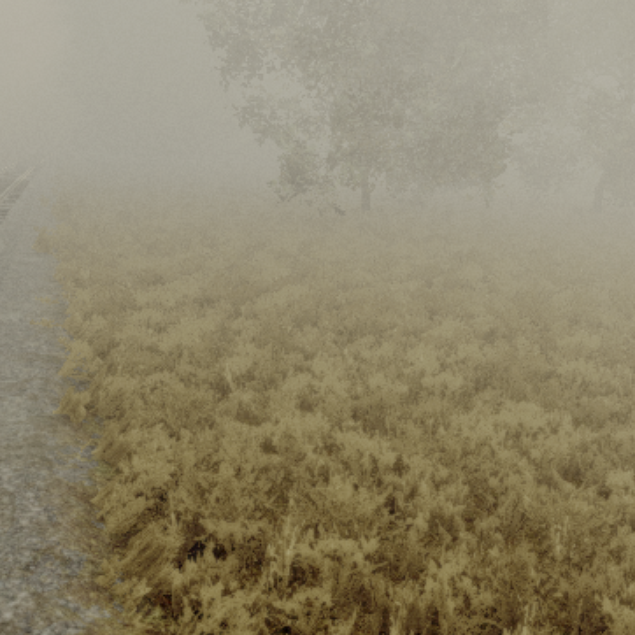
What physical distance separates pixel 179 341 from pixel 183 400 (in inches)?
100

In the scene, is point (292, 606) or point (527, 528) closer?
point (292, 606)

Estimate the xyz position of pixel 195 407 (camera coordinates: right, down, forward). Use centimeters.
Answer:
(-139, 107, 653)

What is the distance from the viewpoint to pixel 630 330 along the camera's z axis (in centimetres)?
1011

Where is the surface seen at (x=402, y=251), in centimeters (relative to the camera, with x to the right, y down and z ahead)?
(261, -190, 1705)

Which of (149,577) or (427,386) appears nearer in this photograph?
(149,577)

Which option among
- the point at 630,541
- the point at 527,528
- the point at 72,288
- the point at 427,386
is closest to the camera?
the point at 630,541

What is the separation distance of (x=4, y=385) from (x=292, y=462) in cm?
358

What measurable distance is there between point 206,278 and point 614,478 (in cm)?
1031

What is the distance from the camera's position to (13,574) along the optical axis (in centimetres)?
377

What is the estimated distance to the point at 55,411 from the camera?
247 inches

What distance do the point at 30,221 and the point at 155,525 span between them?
18521 mm

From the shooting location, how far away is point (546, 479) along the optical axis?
18.6 ft

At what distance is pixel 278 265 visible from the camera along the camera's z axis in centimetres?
1392

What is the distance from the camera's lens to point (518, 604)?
12.1 ft

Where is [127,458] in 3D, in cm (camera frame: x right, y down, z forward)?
(-178, 136, 533)

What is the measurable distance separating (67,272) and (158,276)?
185 cm

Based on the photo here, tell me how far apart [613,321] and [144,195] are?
2640 centimetres

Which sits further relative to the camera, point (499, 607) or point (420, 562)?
point (420, 562)

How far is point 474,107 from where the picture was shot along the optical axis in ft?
71.7

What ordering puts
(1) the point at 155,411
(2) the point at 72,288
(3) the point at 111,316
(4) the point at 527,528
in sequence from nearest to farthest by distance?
(4) the point at 527,528
(1) the point at 155,411
(3) the point at 111,316
(2) the point at 72,288
